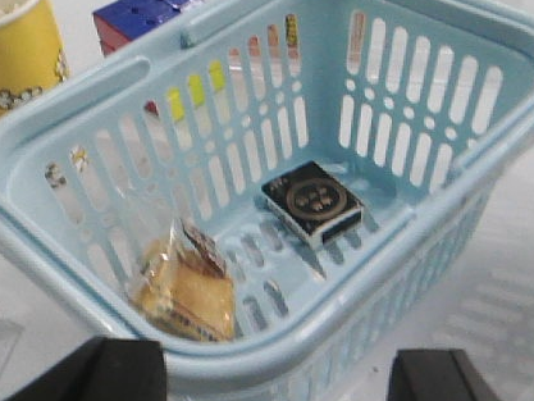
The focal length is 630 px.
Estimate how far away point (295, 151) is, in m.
0.550
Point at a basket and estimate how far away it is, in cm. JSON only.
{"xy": [386, 77], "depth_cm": 47.7}
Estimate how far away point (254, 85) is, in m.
0.491
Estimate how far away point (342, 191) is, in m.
0.512
